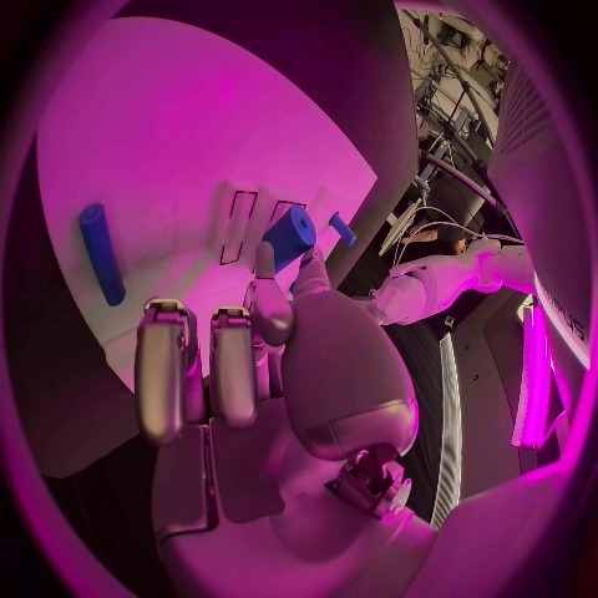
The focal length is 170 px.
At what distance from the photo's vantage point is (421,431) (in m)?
1.072

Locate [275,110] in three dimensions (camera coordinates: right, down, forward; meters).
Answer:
(-0.012, -0.096, 0.081)

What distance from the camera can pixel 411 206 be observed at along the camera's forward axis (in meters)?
1.246

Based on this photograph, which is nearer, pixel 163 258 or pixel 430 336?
pixel 163 258

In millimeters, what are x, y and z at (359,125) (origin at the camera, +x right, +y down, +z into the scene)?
(70, -149, 135)

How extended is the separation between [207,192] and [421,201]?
1.641m

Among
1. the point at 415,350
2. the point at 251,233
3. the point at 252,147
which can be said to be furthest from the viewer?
the point at 415,350

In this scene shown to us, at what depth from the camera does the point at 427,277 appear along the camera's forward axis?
0.304 m

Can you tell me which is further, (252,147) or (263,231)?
(263,231)

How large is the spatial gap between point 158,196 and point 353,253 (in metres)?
0.560

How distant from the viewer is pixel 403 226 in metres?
1.331

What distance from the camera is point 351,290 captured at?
1513mm

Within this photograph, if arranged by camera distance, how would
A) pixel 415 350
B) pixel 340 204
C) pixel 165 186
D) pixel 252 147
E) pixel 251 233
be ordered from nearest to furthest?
pixel 165 186
pixel 252 147
pixel 251 233
pixel 340 204
pixel 415 350

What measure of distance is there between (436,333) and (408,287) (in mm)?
3126

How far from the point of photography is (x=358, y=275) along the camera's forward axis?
168.9 centimetres

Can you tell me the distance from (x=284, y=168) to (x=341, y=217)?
164 millimetres

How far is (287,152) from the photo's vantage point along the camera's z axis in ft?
0.361

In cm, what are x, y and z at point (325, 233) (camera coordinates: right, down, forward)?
(4.9, -8.1, 25.2)

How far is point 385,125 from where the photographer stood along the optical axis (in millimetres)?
159

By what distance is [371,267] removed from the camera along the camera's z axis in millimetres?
1855

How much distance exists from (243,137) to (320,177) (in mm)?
97

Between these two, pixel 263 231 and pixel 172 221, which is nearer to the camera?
pixel 172 221

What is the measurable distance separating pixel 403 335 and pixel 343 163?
1.969m
